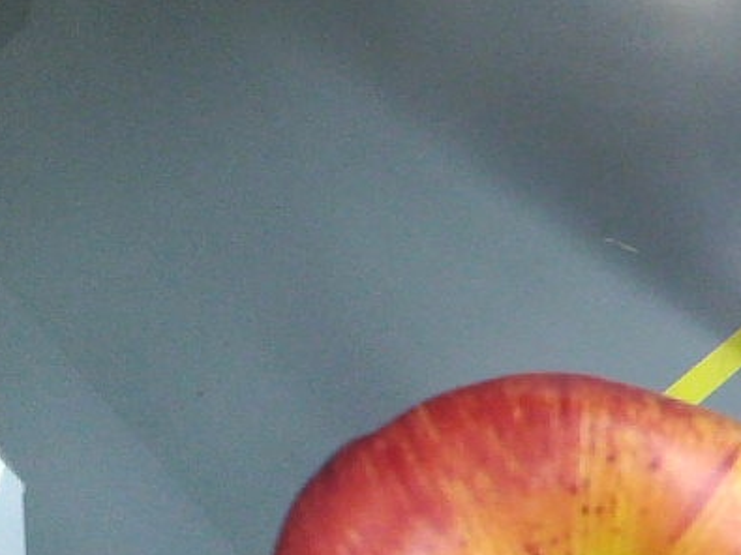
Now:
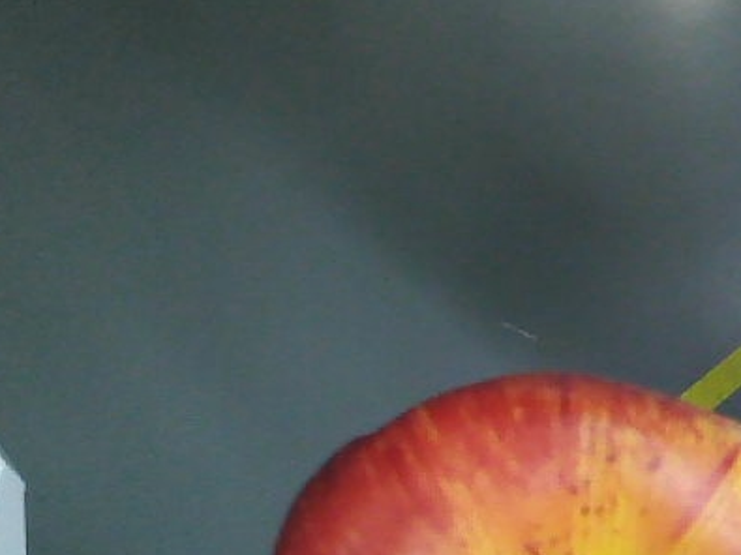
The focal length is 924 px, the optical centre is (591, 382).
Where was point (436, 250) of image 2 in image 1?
[537, 167]
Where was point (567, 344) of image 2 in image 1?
[668, 247]
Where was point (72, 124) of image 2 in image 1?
[178, 58]
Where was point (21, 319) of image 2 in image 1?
[156, 228]
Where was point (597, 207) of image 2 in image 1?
[684, 128]
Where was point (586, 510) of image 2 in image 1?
moved
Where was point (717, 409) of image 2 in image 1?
out of view
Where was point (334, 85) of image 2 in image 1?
[424, 23]
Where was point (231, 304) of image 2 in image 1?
[352, 215]
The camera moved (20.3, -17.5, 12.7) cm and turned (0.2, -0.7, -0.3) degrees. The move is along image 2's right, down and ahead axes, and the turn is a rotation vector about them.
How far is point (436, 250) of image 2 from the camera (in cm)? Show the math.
Same point in image 1: (537, 167)
Lens distortion: small
Corrected for the turn = (537, 167) rotated by (-0.2, 0.7, 0.3) degrees = (549, 170)
Disparity in x = 549 - 436 = 113 px
Pixels from centre = 549 - 591 = -42 px
Depth = (focal length * move right - pixels from centre * move ahead) / disparity = (924 * 20.3 - (-42) * 12.7) / 113 = (18757.2 - (-533.4)) / 113 = 19290.6 / 113 = 170.7 cm
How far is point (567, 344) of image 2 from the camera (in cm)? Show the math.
Same point in image 1: (668, 247)
Lens distortion: small
Corrected for the turn = (668, 247) rotated by (-0.2, 0.7, 0.3) degrees = (680, 251)
Disparity in x = 680 - 567 = 113 px
Pixels from centre = 680 - 591 = 89 px
Depth = (focal length * move right - pixels from centre * move ahead) / disparity = (924 * 20.3 - 89 * 12.7) / 113 = (18757.2 - 1130.3) / 113 = 17626.9 / 113 = 156.0 cm
